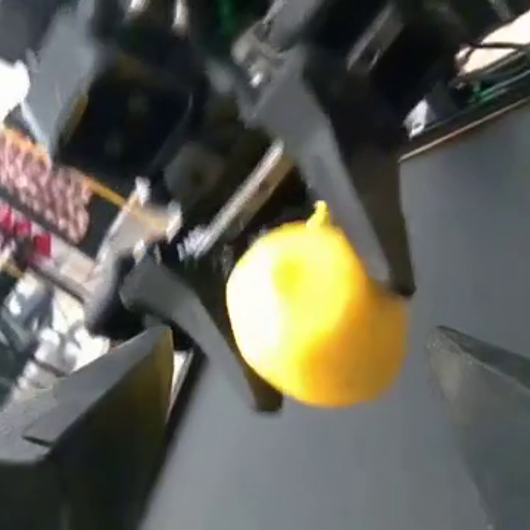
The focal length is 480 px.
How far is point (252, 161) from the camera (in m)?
0.19
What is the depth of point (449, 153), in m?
0.55
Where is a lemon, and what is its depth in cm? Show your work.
Pixel: (315, 318)
Opposite edges: (256, 371), (366, 277)
Size in the image = sqrt((366 - 256)^2 + (371 - 277)^2) = 145 px
Real size: about 4.1 cm
Distance from the camera = focal length * real size / size in the image = 480 * 4.1 / 145 = 13.6 cm
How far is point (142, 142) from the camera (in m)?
0.19
